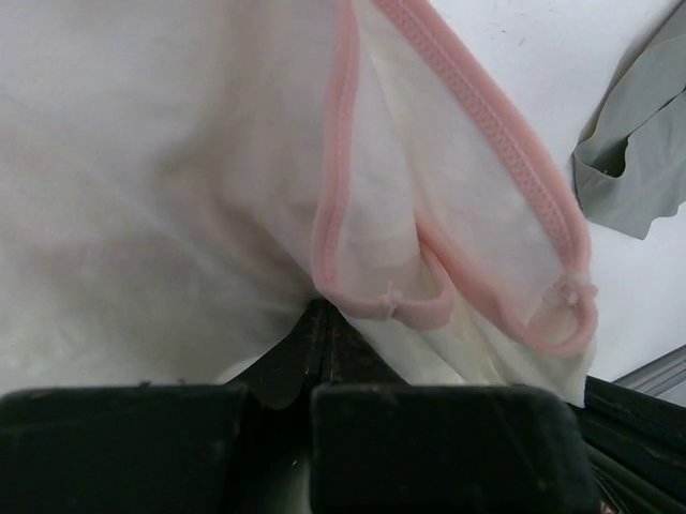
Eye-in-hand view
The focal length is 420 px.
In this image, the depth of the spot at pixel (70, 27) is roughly 78 mm.
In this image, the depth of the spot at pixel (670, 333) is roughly 449 mm.
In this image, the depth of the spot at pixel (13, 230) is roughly 91 mm.
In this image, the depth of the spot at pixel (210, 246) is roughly 117 mm.
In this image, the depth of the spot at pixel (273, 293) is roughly 136 mm.
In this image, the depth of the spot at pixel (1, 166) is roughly 84 mm.
